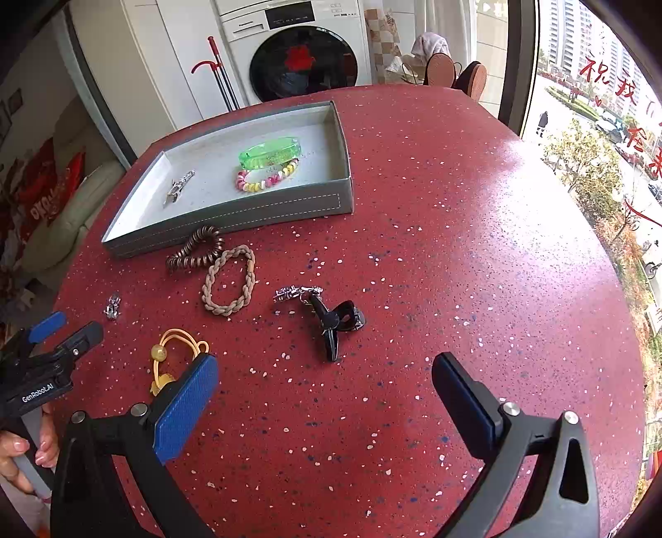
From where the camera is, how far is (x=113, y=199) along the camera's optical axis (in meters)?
0.360

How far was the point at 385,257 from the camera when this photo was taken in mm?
184

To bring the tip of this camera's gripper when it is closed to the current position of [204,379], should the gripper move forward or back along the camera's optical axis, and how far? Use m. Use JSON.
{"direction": "back", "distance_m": 0.034}

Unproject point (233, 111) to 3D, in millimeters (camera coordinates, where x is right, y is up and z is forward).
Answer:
(-201, 378, 445)

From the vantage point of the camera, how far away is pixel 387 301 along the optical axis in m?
0.166

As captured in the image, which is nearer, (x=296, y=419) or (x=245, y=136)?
(x=296, y=419)

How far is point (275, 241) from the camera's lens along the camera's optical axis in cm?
20.9

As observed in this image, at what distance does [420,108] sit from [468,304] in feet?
1.151

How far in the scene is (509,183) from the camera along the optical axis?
0.209 meters

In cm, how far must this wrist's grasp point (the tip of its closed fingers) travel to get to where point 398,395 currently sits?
5.1

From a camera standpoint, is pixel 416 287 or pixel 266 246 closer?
pixel 416 287

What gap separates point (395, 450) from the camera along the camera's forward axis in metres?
0.116

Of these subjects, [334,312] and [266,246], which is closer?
[334,312]

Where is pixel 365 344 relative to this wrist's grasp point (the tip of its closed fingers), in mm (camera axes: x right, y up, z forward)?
(25, -2, 23)

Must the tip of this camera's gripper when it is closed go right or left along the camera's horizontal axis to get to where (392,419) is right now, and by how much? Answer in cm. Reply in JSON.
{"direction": "right", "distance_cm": 3.8}

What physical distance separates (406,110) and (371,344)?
373 mm

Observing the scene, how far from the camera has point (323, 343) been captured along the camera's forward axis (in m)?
0.158

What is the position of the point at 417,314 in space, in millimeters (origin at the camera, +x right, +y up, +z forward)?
(61, -21, 157)

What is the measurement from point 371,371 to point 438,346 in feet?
0.149

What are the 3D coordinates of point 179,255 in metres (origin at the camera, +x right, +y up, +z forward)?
(-0.135, 0.025, 0.210)

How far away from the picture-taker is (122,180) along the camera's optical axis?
402 mm

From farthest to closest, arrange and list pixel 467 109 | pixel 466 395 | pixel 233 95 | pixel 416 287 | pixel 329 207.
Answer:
1. pixel 233 95
2. pixel 467 109
3. pixel 329 207
4. pixel 416 287
5. pixel 466 395

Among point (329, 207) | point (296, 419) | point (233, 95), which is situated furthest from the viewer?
point (233, 95)

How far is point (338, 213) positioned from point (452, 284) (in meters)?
0.110

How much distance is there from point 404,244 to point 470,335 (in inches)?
3.31

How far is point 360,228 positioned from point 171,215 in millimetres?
223

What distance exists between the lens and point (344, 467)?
0.115 metres
